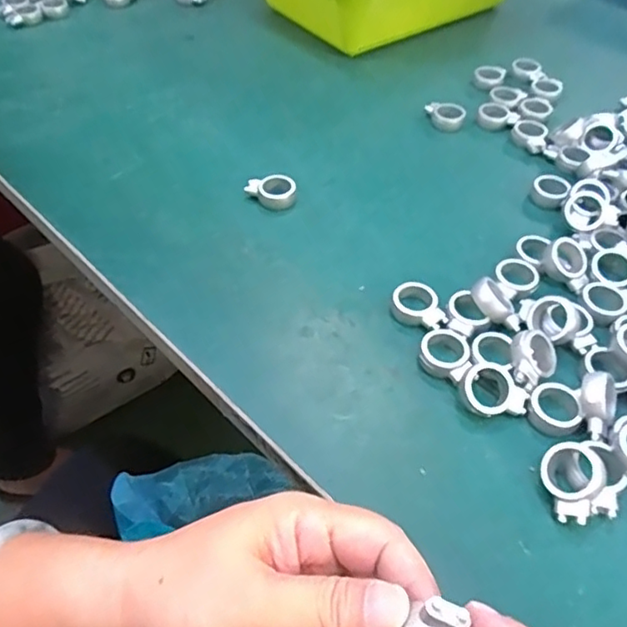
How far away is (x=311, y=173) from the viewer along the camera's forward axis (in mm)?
413

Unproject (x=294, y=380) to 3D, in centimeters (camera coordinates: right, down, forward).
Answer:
(-1.0, 3.5, 30.0)

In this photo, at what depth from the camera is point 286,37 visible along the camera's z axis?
1.859 feet

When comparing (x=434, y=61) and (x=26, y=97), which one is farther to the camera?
(x=434, y=61)

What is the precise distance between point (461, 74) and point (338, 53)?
0.377ft

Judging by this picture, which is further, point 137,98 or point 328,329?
point 137,98

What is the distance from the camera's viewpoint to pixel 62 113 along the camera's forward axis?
1.498 feet

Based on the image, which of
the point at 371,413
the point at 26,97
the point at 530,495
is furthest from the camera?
the point at 26,97

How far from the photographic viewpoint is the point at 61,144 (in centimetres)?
43.2

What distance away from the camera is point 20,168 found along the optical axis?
16.45 inches

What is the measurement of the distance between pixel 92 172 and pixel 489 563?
34.9cm

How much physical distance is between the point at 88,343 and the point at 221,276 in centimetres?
63.6

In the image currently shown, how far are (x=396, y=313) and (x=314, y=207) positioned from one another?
10.4 cm

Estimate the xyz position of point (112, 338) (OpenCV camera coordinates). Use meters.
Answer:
(-0.324, 0.041, 0.938)

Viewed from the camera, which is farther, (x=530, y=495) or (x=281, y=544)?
(x=530, y=495)

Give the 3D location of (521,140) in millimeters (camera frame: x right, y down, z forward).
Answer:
(160, -133, 446)

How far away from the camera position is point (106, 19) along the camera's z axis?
1.866ft

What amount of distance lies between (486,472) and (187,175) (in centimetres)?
27.6

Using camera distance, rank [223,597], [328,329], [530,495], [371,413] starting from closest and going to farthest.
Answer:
[223,597] → [530,495] → [371,413] → [328,329]

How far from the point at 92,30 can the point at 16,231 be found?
19.50 inches

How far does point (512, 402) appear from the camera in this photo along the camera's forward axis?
0.28 metres

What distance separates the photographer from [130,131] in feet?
1.47

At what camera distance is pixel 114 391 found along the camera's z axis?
985mm
